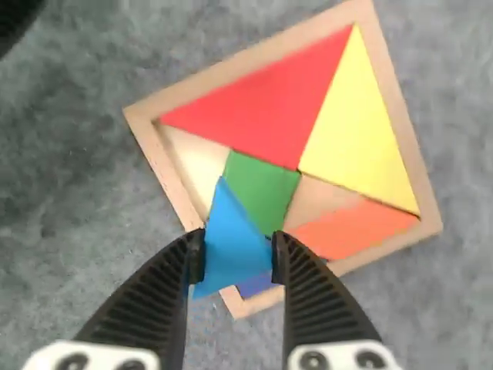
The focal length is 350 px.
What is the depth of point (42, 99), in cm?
15.9
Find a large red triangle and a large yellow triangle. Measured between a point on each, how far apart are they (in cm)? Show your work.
Large red triangle: pixel (260, 115), depth: about 16.1 cm
Large yellow triangle: pixel (351, 150), depth: about 16.5 cm
Offset in the image plane: about 4.6 cm
Depth offset = 16.5 - 16.1 = 0.4 cm
Distance = sqrt(offset in the image plane^2 + depth offset^2) = sqrt(4.6^2 + 0.4^2) = 4.6 cm
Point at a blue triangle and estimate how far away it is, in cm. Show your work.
Pixel: (239, 252)
Opposite edges: (205, 237), (270, 249)
Span in the image = sqrt((270 - 205)^2 + (249 - 237)^2) = 66 px
Actual span: about 2.3 cm
Depth = focal length * actual span / span in the image = 350 * 2.3 / 66 = 12.2 cm
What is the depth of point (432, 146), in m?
0.179
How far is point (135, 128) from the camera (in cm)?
15.6
